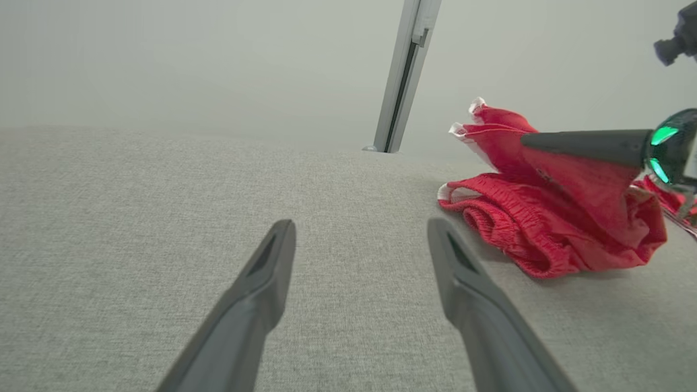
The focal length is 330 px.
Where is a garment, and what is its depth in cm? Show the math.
Pixel: (555, 209)
Edge pixels: (519, 266), (571, 156)
Span in the image = sqrt((571 - 519)^2 + (266 - 156)^2) = 122 px
True span: about 9.5 cm
Distance from the camera = focal length * true span / span in the image = 330 * 9.5 / 122 = 25.7 cm
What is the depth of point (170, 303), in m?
0.19
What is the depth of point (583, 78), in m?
0.74
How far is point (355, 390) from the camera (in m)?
0.17
